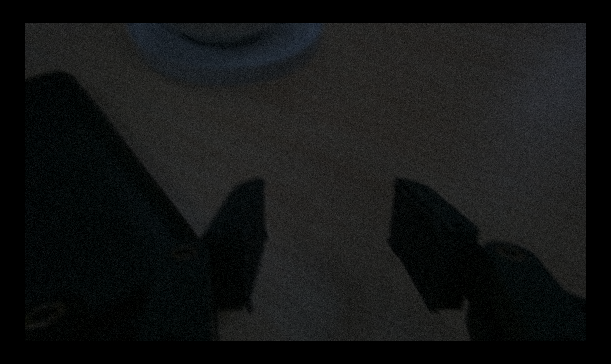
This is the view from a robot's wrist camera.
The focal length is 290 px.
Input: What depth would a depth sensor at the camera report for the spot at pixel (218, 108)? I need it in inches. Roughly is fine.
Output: Close to 8 inches.
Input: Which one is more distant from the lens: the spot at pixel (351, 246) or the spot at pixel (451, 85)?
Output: Probably the spot at pixel (451, 85).
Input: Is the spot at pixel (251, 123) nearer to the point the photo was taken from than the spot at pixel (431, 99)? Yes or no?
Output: Yes.
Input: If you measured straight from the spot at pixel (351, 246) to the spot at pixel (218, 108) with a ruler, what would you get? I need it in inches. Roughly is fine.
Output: I get 5 inches.
